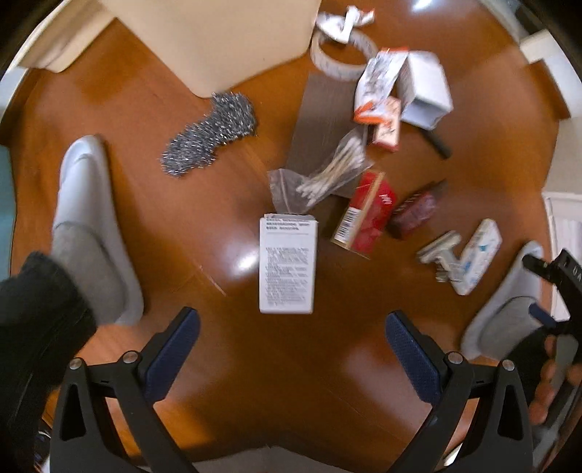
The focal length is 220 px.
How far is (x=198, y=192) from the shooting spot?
247mm

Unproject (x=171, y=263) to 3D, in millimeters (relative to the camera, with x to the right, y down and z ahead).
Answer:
(-151, 22, 260)

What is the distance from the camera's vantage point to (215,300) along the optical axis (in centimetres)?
26.9

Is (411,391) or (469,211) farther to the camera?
(411,391)

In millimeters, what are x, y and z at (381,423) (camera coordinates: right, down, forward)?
(189, 363, 327)

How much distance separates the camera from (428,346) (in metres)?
0.072

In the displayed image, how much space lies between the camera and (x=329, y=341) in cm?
28.4

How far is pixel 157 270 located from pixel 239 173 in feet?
0.545

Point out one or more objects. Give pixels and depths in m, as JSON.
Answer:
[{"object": "white printed box", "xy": [287, 263], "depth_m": 0.215}, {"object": "glossy wooden floor", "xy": [152, 233], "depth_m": 0.252}]

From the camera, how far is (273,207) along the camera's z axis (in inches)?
9.93

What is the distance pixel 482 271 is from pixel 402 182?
0.220 metres

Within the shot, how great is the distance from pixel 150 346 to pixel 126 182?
0.270m

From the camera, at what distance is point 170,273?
262 millimetres

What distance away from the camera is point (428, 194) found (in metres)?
0.232

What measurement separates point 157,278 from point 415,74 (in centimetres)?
42.8

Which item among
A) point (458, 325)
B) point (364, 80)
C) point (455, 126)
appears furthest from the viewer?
point (458, 325)

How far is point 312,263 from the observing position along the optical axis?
0.218m

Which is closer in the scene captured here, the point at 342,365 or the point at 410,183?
the point at 410,183
